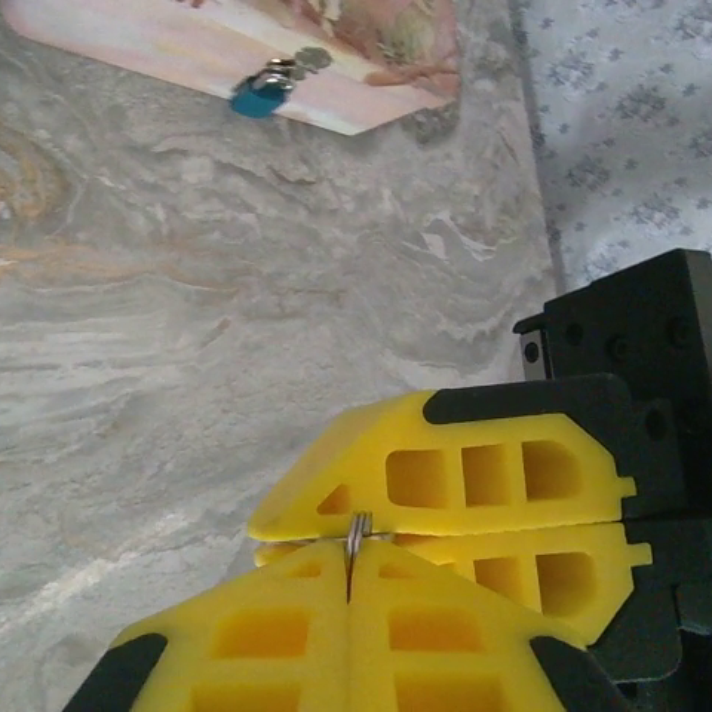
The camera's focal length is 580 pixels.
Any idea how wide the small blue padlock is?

22 mm

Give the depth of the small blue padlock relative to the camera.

313 mm

